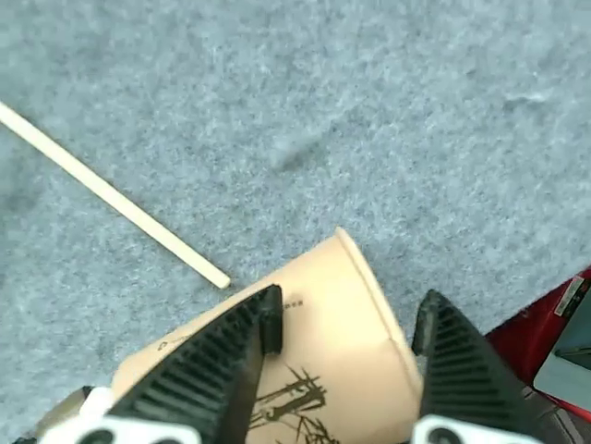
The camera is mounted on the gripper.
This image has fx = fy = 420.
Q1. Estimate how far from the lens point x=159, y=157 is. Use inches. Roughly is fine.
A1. 6 in

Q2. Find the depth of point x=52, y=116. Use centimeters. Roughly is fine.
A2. 15 cm

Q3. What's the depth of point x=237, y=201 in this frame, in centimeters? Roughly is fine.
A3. 16 cm

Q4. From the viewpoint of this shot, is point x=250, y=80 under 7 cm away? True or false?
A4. false

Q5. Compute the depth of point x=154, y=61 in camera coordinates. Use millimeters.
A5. 148 mm

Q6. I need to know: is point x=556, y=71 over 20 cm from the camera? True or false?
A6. false

